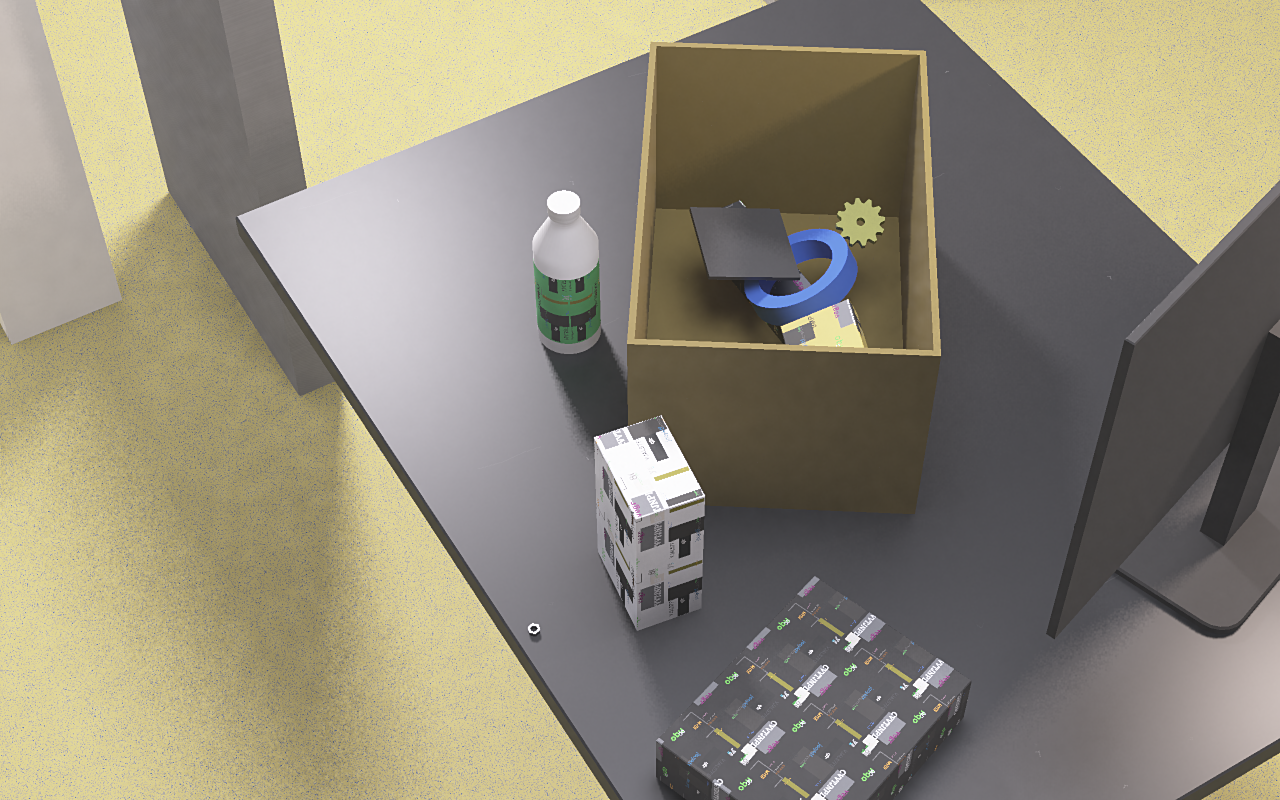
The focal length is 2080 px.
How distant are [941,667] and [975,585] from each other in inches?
5.69

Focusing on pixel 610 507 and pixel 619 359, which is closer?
pixel 610 507

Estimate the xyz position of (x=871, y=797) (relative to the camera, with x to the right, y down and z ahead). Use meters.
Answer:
(0.183, 0.314, 1.642)

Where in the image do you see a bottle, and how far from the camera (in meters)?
(567, 277), 1.928 meters

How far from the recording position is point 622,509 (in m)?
1.718

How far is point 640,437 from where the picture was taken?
68.30 inches

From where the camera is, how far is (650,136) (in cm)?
190.7

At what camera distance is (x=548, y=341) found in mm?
2008

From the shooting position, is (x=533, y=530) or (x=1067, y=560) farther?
(x=533, y=530)

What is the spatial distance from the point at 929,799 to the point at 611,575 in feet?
1.120

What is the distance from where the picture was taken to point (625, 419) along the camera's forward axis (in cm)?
196.0

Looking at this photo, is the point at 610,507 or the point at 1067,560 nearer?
the point at 1067,560

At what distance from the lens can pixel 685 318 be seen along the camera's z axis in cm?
203.7

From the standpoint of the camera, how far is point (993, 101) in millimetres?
2238

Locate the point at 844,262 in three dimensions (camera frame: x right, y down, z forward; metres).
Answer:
(0.190, -0.128, 1.937)

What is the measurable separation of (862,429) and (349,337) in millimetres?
534

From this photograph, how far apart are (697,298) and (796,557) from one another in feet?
1.053

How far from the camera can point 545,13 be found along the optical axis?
12.120ft
